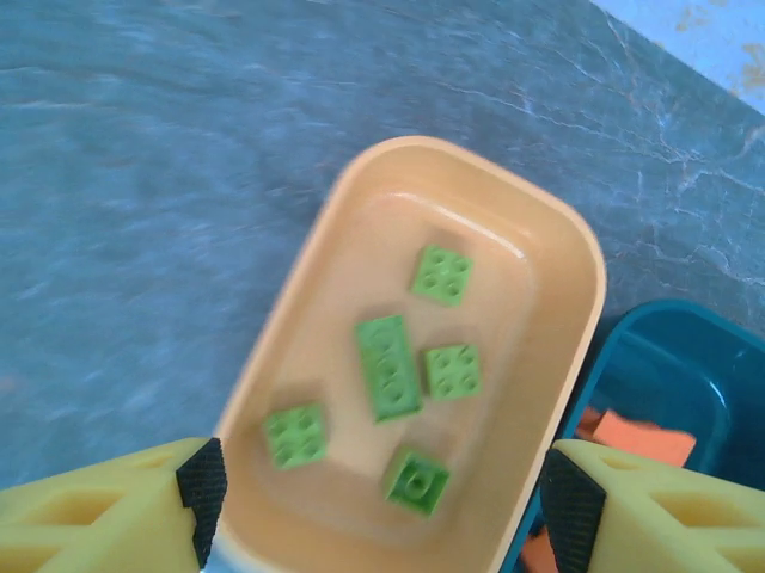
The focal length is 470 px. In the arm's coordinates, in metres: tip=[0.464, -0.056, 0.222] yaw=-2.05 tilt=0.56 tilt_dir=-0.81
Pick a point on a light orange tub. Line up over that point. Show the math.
Light orange tub: at (514, 336)
Spot straight below the gripper: (321, 366)
Gap right in the picture ≈ 0.129 m
Gap up in the picture ≈ 0.016 m
Picture right, in the arm's axes = (cos(yaw), sin(yaw)) = (cos(-2.05), sin(-2.05)) = (-0.461, -0.887)
Picture up, in the arm's axes = (-sin(yaw), cos(yaw)) = (0.887, -0.461)
Move = gap right × picture right + gap up × picture up = 0.129 × (-0.461, -0.887) + 0.016 × (0.887, -0.461) = (-0.045, -0.122) m
New position = tip + move = (0.464, -0.056) + (-0.045, -0.122) = (0.419, -0.178) m
Length of the move = √((-0.045)² + (-0.122)²) = 0.130 m
Already lined up (within 0.02 m)? 0.130 ≥ 0.02, so no
